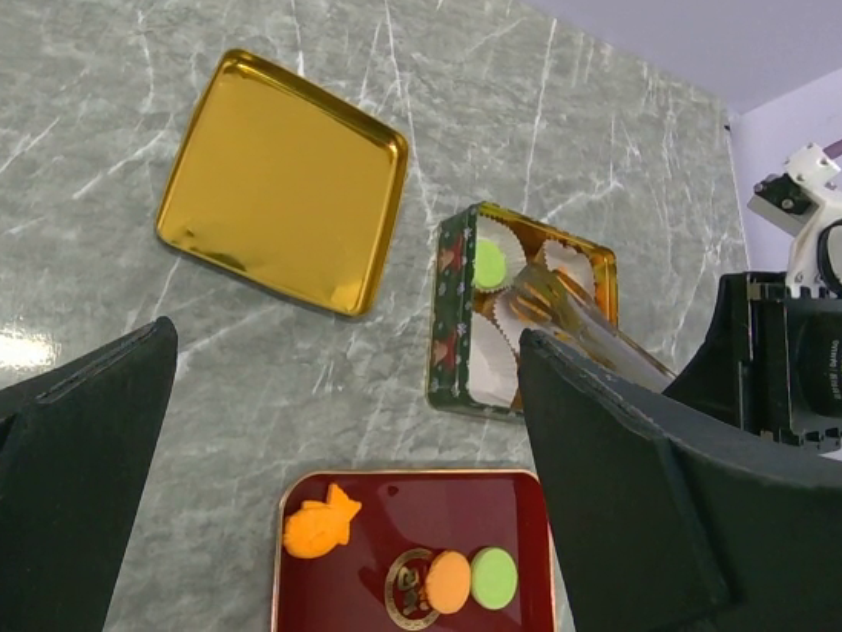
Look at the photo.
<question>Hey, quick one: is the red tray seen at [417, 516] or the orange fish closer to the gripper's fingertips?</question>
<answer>The orange fish</answer>
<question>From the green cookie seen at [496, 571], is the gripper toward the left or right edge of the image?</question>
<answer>Left</answer>
